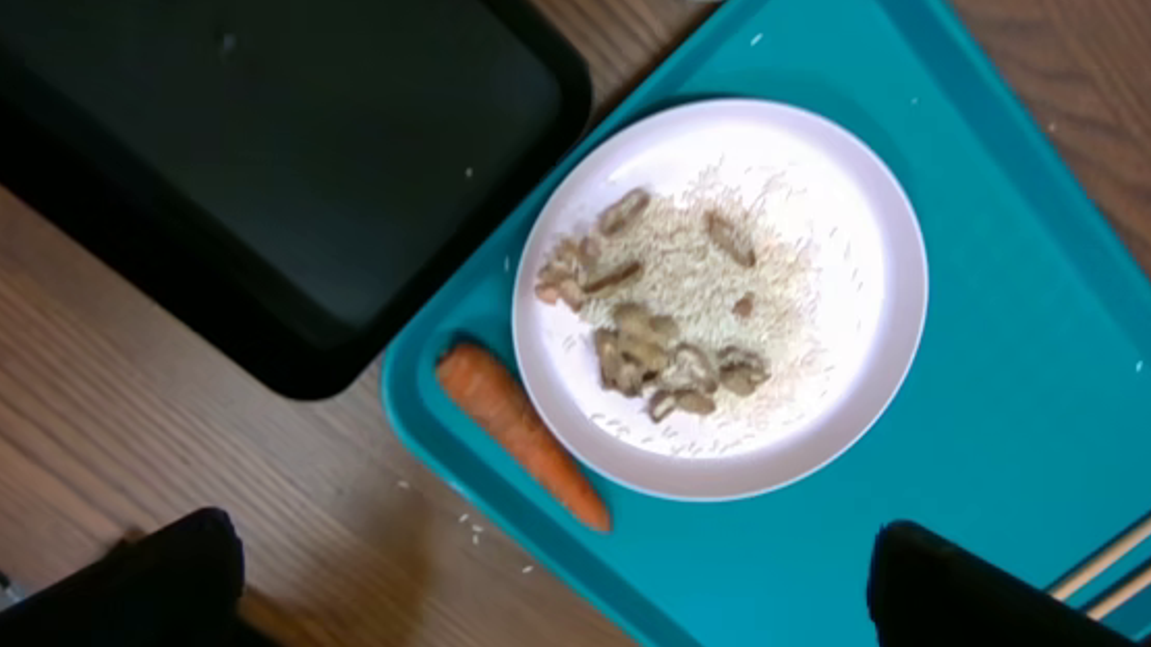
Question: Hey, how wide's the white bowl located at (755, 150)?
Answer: About 18.6 cm.

